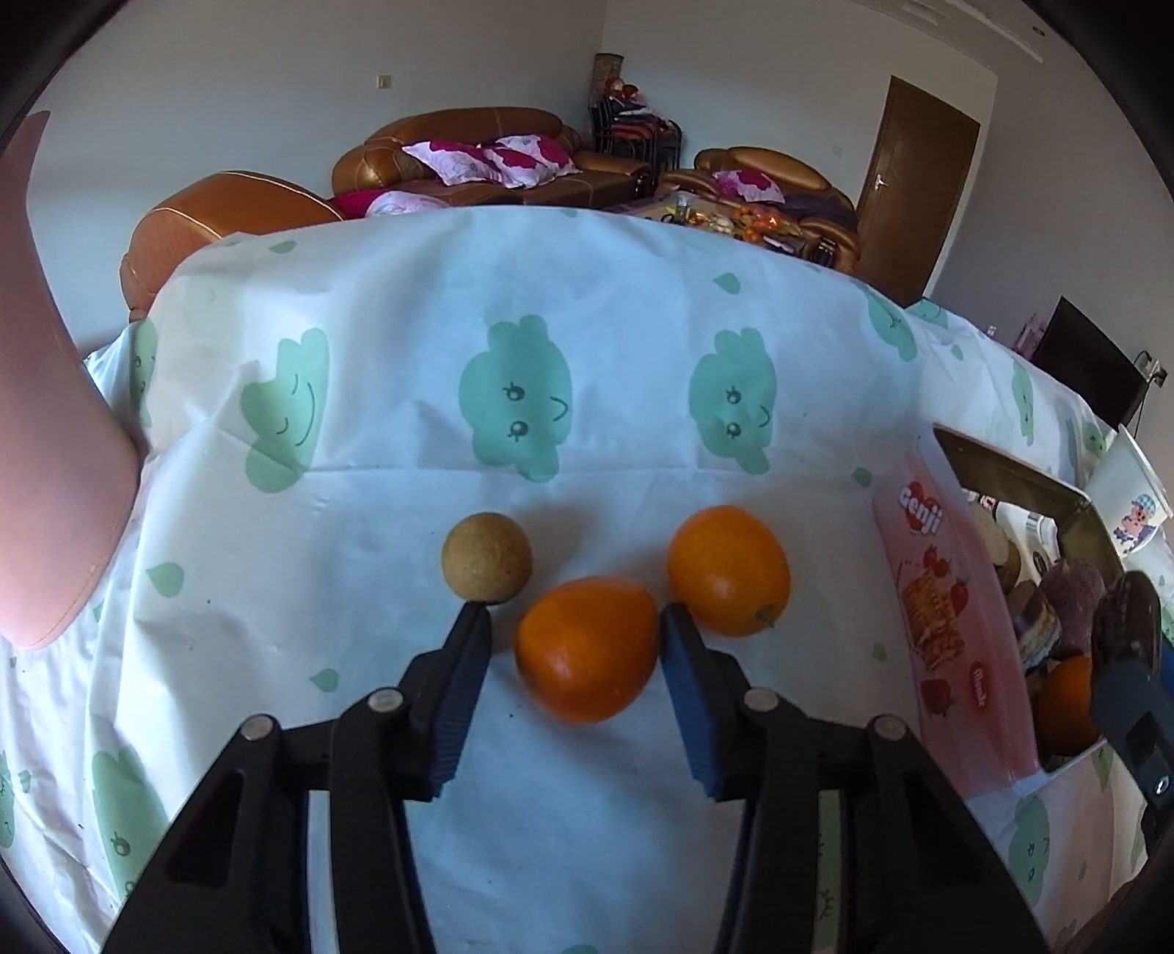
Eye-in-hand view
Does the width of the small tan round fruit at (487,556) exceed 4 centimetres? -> No.
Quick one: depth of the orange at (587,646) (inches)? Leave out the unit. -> 3.7
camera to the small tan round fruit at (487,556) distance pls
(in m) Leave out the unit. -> 0.115
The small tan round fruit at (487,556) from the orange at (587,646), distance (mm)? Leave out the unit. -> 37
